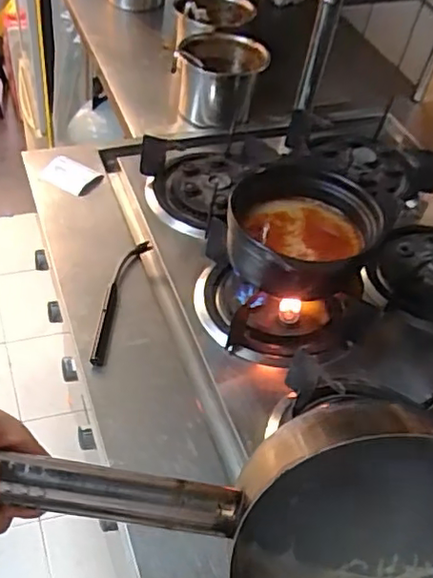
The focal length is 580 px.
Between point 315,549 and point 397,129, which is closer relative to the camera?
point 315,549

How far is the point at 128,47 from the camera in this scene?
133.9 centimetres

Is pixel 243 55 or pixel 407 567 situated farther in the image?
pixel 243 55

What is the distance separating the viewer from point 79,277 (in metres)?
0.80

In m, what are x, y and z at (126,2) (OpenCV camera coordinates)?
(-0.225, -0.645, 1.514)

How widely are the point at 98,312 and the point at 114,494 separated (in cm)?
45.3

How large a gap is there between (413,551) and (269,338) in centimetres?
37.9

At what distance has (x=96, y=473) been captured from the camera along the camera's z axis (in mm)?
315

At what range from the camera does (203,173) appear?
0.99 meters

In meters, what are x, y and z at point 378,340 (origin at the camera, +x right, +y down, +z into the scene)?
(0.206, 0.076, 0.802)

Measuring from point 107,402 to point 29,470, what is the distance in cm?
38.3

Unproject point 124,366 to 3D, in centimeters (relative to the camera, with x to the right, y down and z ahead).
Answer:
(-11.4, 9.8, 70.3)

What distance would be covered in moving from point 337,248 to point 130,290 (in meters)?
0.27

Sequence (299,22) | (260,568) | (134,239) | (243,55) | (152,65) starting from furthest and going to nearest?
(299,22) → (152,65) → (243,55) → (134,239) → (260,568)

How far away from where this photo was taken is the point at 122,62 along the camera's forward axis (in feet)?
4.38

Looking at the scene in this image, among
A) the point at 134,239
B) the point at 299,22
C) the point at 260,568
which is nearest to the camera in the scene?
the point at 260,568

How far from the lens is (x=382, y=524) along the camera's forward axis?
0.42 m

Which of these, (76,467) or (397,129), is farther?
(397,129)

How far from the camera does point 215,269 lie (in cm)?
86.0

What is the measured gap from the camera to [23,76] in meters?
2.48

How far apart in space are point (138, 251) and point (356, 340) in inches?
12.75

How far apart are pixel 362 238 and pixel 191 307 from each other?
233mm

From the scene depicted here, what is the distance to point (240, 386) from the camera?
2.426 ft
